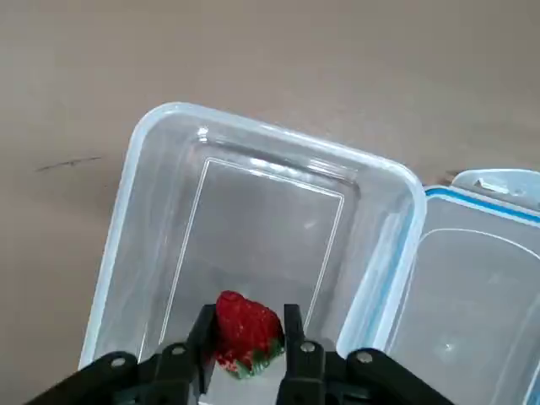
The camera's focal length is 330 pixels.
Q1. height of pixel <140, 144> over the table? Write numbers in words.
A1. Seven centimetres.

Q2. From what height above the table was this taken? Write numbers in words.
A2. Twenty centimetres.

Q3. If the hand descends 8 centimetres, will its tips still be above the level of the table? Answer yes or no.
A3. No.

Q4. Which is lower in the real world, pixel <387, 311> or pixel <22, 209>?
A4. Pixel <22, 209>.

